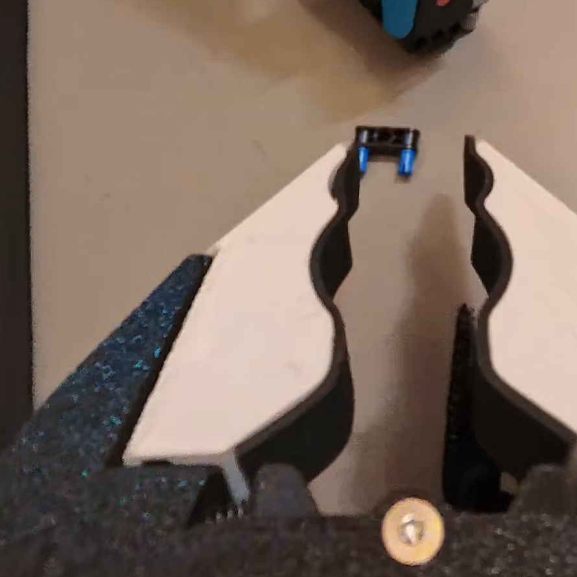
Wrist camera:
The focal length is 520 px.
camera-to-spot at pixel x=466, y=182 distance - 4.9 inches
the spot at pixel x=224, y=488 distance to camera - 2.8 inches
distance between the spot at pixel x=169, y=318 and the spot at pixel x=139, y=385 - 0.5 inches
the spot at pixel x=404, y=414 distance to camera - 6.3 inches
